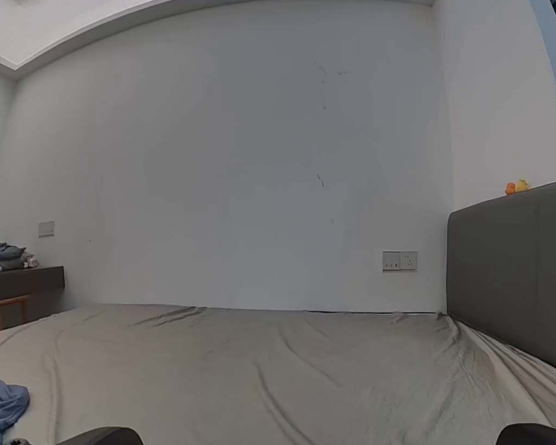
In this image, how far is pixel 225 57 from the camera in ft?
5.328

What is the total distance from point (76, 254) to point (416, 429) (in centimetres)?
196.0

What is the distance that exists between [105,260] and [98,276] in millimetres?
114

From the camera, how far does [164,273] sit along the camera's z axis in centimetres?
155.6

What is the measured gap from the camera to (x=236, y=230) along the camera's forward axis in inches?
59.80

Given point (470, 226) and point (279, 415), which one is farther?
point (470, 226)

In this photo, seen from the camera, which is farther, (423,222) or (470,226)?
(423,222)

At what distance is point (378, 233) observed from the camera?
1.416 metres

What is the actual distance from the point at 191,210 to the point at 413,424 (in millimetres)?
1399

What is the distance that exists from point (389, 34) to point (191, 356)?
1845 millimetres

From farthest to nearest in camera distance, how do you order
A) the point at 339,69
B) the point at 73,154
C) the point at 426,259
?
the point at 73,154 > the point at 339,69 > the point at 426,259

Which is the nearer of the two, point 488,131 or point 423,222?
point 488,131

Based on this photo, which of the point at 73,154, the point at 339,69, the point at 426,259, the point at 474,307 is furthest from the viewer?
the point at 73,154

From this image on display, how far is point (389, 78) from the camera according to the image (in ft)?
4.859

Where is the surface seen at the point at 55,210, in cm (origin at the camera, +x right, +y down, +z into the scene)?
(-145.7, -14.6, 171.1)

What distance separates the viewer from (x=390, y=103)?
4.813ft

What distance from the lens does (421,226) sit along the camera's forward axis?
138.6cm

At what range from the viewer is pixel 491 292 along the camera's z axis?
34.07 inches

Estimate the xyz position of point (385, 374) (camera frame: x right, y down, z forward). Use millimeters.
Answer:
(255, 359, 637)

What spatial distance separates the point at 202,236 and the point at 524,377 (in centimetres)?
145.2

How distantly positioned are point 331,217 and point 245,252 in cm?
45.2

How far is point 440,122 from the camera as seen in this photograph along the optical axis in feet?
4.648

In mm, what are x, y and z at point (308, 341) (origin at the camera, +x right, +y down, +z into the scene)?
(94, 385, 942)
